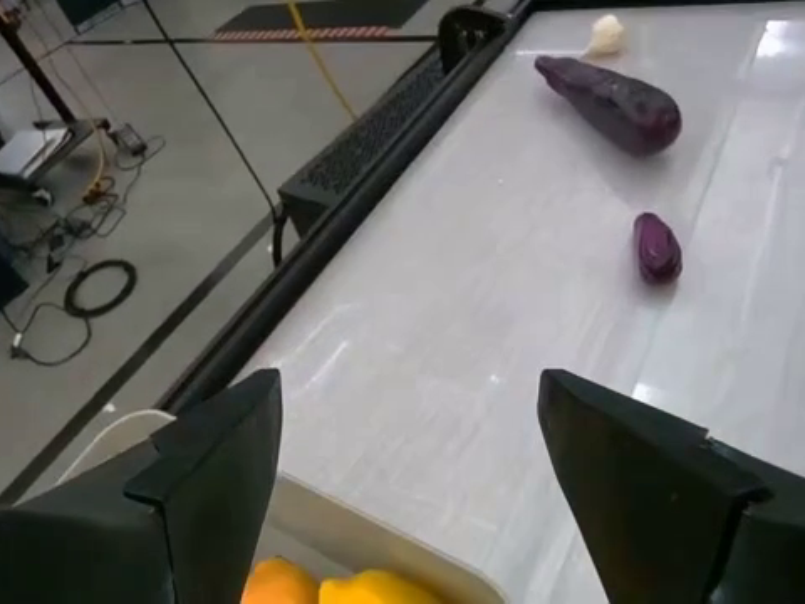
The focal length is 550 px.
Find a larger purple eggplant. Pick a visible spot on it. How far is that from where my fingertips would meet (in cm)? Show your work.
Where the fingertips would meet: pixel (417, 403), depth ≈ 11.0 cm
Larger purple eggplant: pixel (621, 103), depth ≈ 38.6 cm
Ahead = object depth − fingertip depth = 38.6 − 11.0 = 27.6 cm
Right of the fingertips ≈ 17.2 cm
Down from the fingertips ≈ -16.5 cm
Distance = √(ahead² + right² + down²) = √(27.6² + 17.2² + (-16.5)²) = 36.5 cm
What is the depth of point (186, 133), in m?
2.723
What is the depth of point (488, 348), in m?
0.321
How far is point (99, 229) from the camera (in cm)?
232.0
